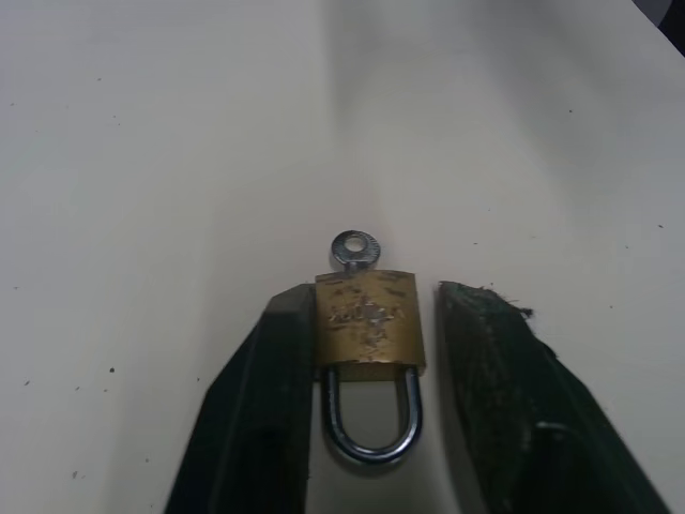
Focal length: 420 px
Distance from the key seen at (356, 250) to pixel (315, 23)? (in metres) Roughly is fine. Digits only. 0.11
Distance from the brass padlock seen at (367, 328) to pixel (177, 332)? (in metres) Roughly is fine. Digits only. 0.05
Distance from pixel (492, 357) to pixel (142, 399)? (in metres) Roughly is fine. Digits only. 0.07
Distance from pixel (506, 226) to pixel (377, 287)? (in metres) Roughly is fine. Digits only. 0.04
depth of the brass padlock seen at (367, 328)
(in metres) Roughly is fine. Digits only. 0.09
